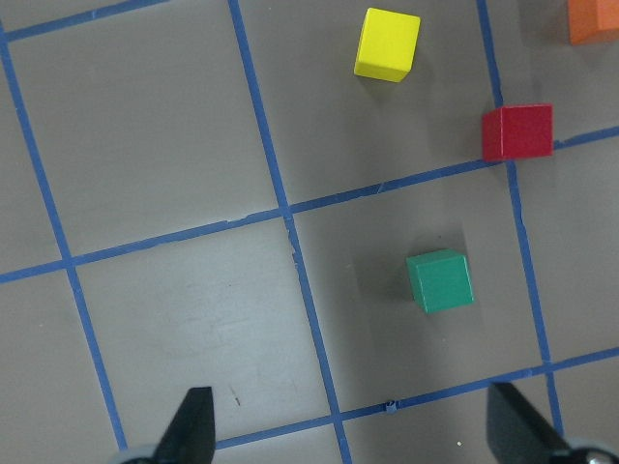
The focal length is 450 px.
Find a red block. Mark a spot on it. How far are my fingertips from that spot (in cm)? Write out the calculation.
Where the fingertips would meet: at (346, 394), depth ≈ 16.0 cm
Red block: at (516, 132), depth ≈ 42.2 cm
Ahead = object depth − fingertip depth = 42.2 − 16.0 = 26.2 cm
Right of the fingertips ≈ 18.0 cm
Down from the fingertips ≈ -15.3 cm
Total distance = √(ahead² + right² + down²) = √(26.2² + 18.0² + (-15.3)²) = 35.3 cm
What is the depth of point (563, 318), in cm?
49.2
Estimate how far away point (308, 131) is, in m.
0.469
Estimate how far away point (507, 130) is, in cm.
42.2
